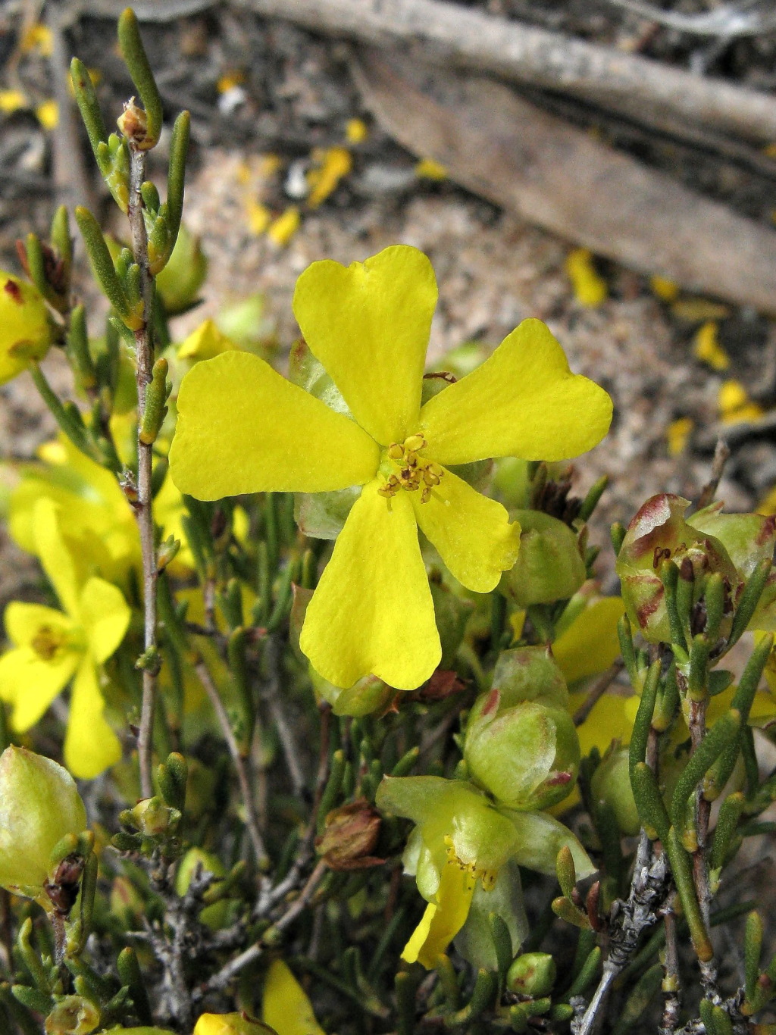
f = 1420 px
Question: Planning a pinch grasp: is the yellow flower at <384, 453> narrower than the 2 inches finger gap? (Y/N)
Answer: Y

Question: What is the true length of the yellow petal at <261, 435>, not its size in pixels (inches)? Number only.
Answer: 0.5

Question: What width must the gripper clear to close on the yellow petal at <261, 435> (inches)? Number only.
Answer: 0.3

